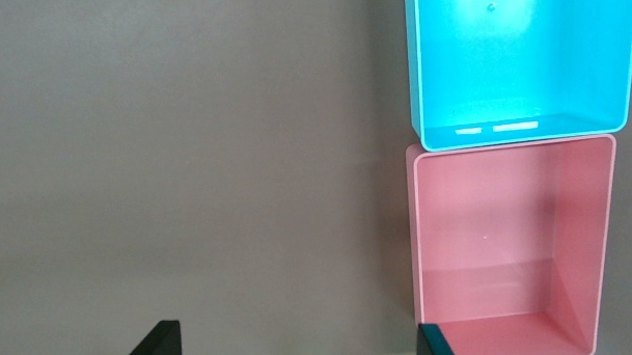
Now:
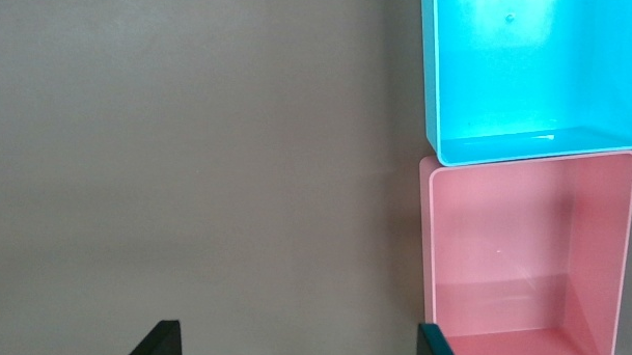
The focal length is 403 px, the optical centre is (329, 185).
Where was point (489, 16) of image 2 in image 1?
[470, 5]
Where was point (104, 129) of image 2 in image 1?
[94, 121]
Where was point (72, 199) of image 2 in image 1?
[62, 192]
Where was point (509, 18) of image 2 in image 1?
[490, 7]
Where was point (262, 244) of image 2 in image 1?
[252, 233]
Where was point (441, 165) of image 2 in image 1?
[425, 151]
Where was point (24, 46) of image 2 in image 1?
[12, 39]
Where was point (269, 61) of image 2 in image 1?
[256, 52]
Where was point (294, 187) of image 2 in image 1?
[283, 176]
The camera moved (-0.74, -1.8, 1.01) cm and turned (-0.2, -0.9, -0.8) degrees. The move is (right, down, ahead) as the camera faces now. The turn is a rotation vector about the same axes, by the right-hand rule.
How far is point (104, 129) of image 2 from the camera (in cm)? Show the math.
In image 1: (94, 121)
Lens distortion: small
Corrected for the turn = (94, 121) rotated by (0.2, 0.9, 0.8) degrees = (103, 117)
Parallax in y = 117 - 129 = -12 px
Pixels from centre = 117 - 185 = -68 px
Depth = (focal length × move down - pixels from centre × move ahead) / parallax = (403 × (-1.8) - (-68) × 1.01) / (-12) = (-725.4 - (-68.68)) / (-12) = -656.72 / (-12) = 54.7 cm
